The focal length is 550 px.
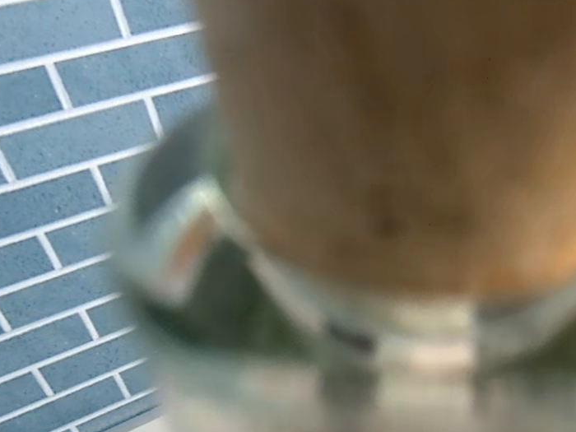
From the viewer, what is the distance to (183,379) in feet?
0.25

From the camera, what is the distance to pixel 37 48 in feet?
1.65

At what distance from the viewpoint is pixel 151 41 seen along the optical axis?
0.53 meters

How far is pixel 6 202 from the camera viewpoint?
531 mm

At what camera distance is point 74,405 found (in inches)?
24.53

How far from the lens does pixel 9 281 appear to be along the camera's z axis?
0.56 m

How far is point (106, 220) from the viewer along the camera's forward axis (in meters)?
0.56

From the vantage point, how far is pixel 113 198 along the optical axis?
1.826 feet

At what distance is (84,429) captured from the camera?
63.9 centimetres

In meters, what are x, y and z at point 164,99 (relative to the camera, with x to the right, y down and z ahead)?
(-0.101, -0.089, 0.546)
